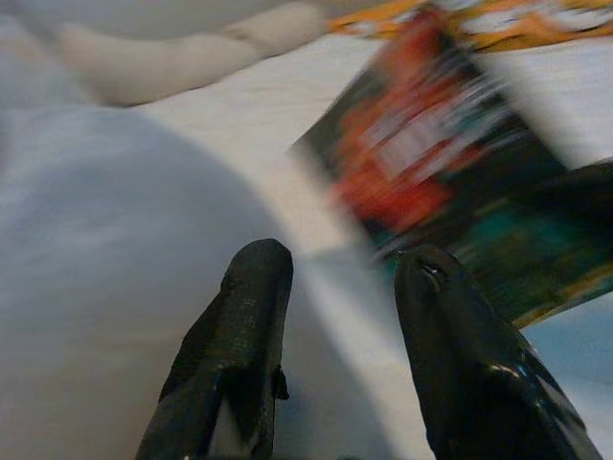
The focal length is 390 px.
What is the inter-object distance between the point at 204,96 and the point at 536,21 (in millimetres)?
715

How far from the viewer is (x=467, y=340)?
64 millimetres

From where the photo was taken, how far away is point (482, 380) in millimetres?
60

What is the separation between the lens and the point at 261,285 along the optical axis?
3.01 inches

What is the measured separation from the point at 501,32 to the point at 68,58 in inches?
37.37

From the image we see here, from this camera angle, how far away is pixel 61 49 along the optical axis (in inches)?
34.47

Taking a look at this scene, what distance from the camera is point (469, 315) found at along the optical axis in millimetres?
67

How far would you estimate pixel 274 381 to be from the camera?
73 millimetres

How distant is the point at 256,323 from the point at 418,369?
0.04 metres

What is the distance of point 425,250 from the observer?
0.09 m

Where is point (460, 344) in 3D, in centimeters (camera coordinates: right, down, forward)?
(2.4, 1.8, 6.4)

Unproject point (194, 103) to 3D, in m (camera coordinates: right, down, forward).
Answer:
(-0.263, -0.291, 0.884)

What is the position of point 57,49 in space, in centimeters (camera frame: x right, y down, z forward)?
(-57.0, -41.3, 87.5)

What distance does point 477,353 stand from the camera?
0.201 ft

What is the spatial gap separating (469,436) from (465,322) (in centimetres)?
1.9

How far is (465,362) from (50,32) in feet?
3.70

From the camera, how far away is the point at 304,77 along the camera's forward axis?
0.88 meters
